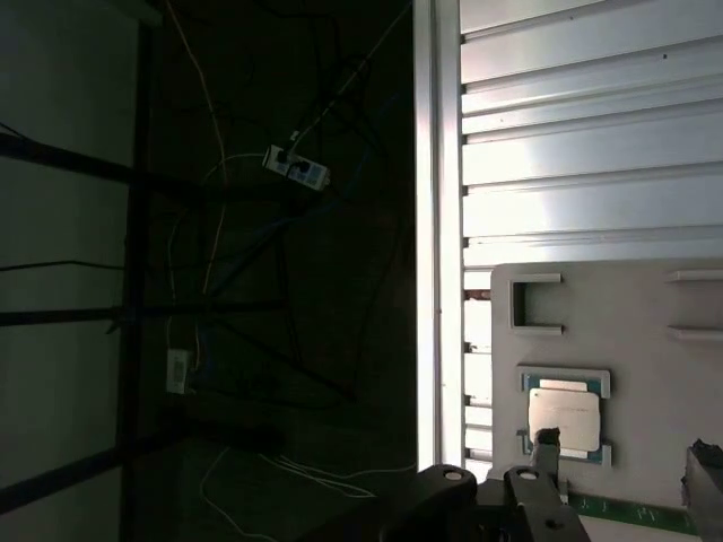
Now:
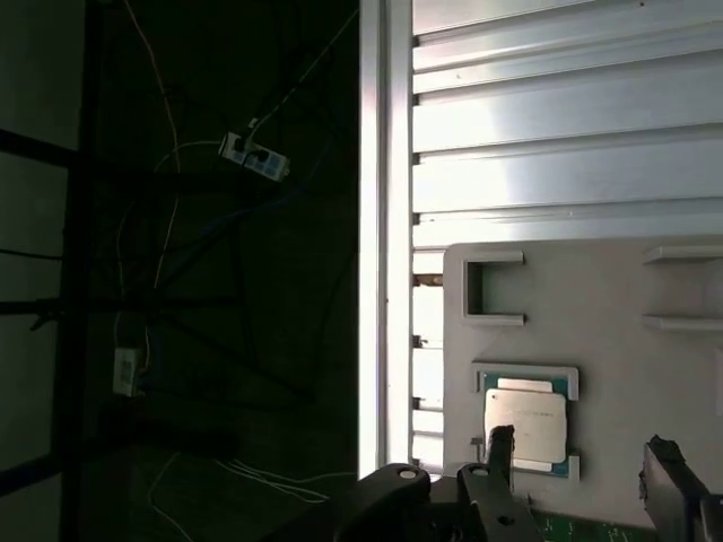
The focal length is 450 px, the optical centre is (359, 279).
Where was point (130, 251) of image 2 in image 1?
[180, 258]
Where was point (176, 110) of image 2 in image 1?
[222, 125]
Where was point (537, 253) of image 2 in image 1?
[573, 273]
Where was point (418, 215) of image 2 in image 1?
[467, 239]
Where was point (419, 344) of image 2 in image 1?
[469, 350]
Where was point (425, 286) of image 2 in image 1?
[474, 300]
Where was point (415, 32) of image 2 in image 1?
[463, 81]
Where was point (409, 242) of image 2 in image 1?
[460, 262]
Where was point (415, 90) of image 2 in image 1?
[463, 131]
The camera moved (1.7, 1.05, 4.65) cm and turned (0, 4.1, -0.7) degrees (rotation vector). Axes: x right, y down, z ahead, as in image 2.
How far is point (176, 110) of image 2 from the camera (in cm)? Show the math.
Same point in image 1: (222, 125)
Lens distortion: small
With the camera's turn undone = (222, 125) rotated by (0, -4.1, 0.7) degrees = (188, 119)
Shift in x = 188 - 176 = 12 px
Pixels from centre = 188 - 359 = -171 px
Depth = (focal length * move right - pixels from centre * move ahead) / shift = (450 * 1.7 - (-171) * 4.65) / 12 = (765 - (-795.15)) / 12 = 1560.15 / 12 = 130.0 cm
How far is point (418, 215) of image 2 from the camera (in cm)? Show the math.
Same point in image 1: (467, 239)
Lens distortion: small
With the camera's turn undone = (467, 239) rotated by (0, -4.1, 0.7) degrees = (434, 241)
Shift in y = 241 - 215 = 26 px
Pixels from centre = 241 - 279 = -38 px
Depth = (focal length * move down - pixels from centre * move ahead) / shift = (450 * 1.05 - (-38) * 4.65) / 26 = (472.5 - (-176.7)) / 26 = 649.2 / 26 = 25.0 cm
